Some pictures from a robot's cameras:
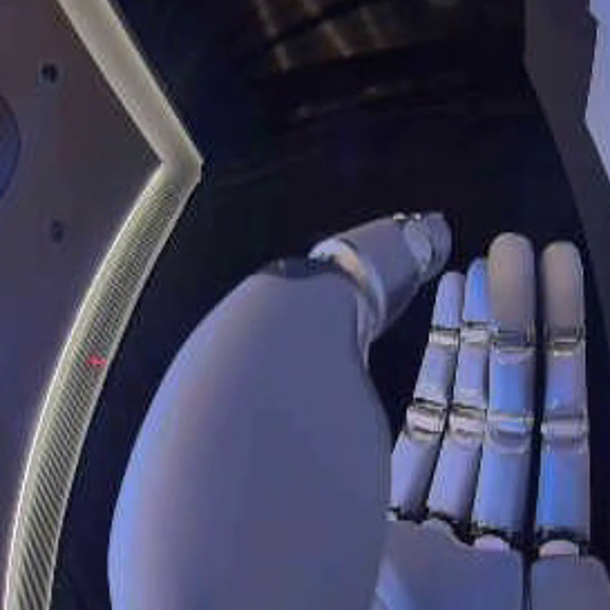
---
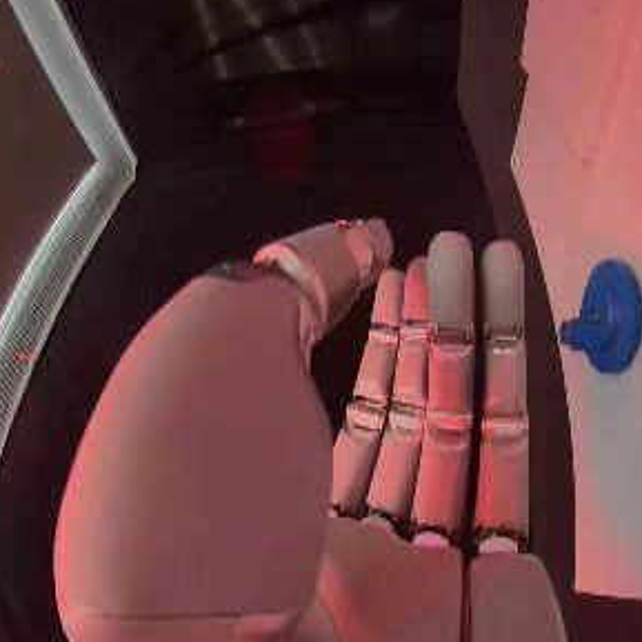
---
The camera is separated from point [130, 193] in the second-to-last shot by 1.40 m.
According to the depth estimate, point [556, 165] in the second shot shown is 0.22 m from the camera.
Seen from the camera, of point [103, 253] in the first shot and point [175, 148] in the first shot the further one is point [175, 148] in the first shot.
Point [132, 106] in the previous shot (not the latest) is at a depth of 1.40 m.
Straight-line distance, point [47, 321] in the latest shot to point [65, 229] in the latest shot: 0.36 m.
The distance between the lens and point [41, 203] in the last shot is 0.99 m.
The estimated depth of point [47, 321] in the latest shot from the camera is 1.04 m.
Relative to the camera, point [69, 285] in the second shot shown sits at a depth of 1.13 m.
